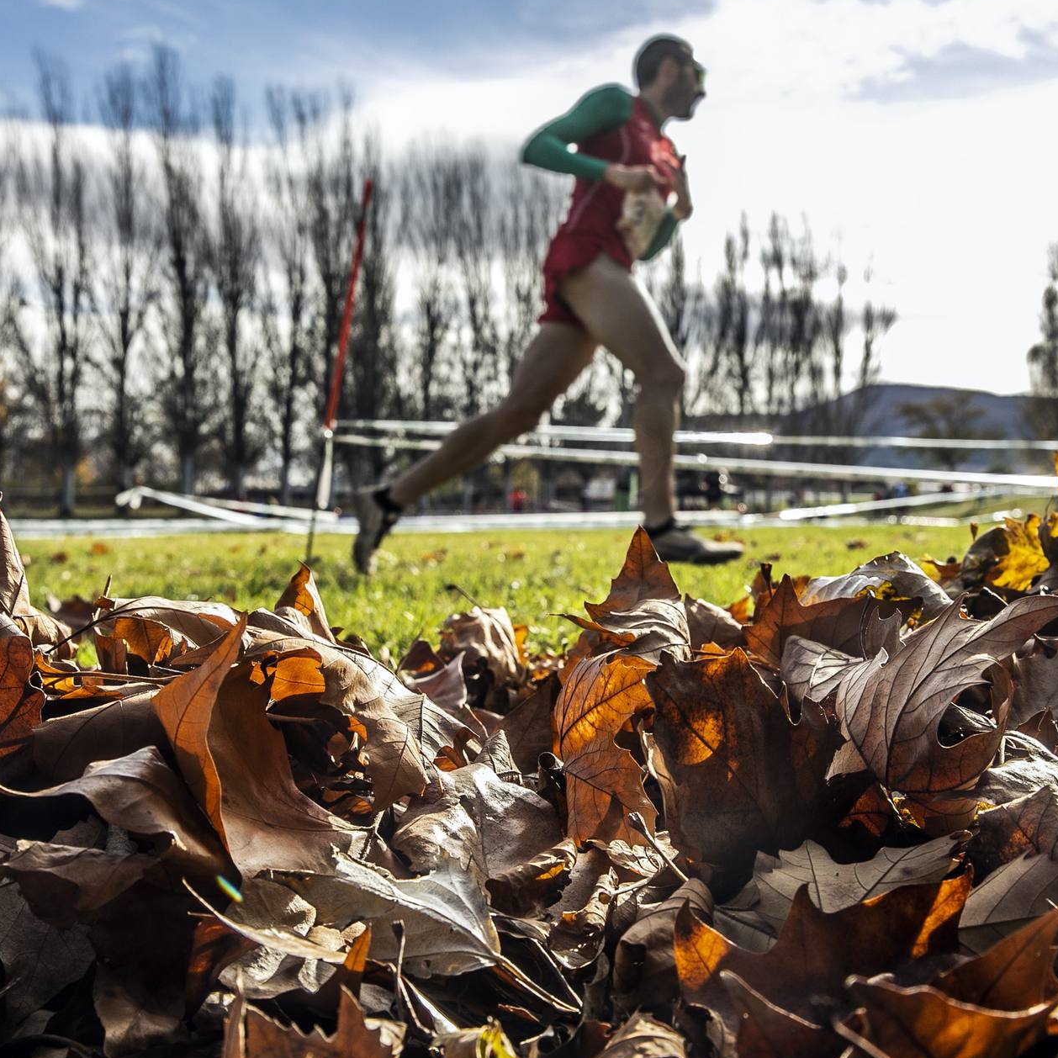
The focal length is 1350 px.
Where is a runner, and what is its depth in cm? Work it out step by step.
Location: (594, 299)
Edge pixels: (367, 569), (668, 35)
Size in pixels = √((668 − 367)² + (569 − 35)²) = 613 px
Physical size ≈ 177.6 cm
Depth = focal length × physical size / size in pixels = 1350 × 177.6 / 613 = 391.1 cm
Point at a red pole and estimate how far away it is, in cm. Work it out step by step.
Location: (349, 310)
Edge pixels: (328, 433), (370, 178)
Size in pixels = √((370 − 328)² + (433 − 178)²) = 258 px
Physical size ≈ 94.5 cm
Depth = focal length × physical size / size in pixels = 1350 × 94.5 / 258 = 494.5 cm
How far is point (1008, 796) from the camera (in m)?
1.291
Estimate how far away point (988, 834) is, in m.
1.282
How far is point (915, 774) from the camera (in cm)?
130.0
